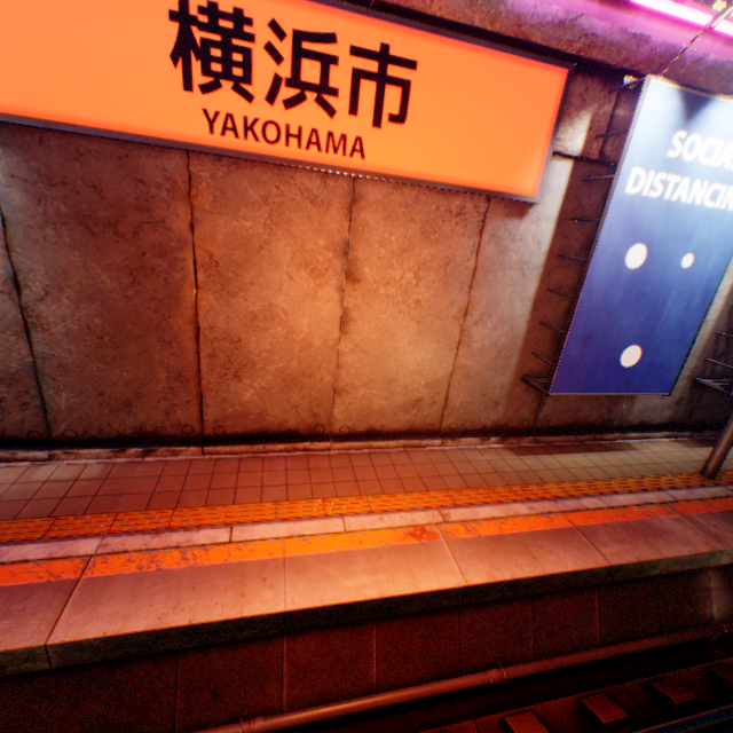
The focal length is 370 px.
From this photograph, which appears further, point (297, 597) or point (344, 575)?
point (344, 575)

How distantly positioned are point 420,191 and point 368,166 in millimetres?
845

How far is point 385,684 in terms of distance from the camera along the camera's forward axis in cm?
404

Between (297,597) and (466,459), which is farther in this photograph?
(466,459)

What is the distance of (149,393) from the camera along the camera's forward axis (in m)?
5.30

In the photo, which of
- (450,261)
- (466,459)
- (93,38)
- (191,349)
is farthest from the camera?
(466,459)

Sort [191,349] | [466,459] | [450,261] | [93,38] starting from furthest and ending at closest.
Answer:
[466,459] → [450,261] → [191,349] → [93,38]

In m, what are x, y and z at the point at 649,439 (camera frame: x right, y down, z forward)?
(6.11, 1.57, 7.91)

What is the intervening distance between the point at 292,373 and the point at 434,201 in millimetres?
3269

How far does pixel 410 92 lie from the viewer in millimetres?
4469

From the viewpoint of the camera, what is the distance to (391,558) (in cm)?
434

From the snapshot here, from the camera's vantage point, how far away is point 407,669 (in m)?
4.12

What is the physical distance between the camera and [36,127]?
3840 millimetres

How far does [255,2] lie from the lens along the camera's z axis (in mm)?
3852

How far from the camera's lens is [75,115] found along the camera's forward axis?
3869mm

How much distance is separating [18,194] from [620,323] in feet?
27.1

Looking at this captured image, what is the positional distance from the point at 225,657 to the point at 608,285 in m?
6.83

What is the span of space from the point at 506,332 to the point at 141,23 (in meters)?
6.06

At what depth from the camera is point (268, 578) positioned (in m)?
3.92

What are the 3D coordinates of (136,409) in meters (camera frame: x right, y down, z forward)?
(-3.35, 0.63, 5.34)

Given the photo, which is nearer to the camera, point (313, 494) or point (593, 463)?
point (313, 494)

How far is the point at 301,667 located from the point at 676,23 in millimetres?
9714

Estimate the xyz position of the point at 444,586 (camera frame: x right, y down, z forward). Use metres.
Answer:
(0.87, 2.45, 4.07)
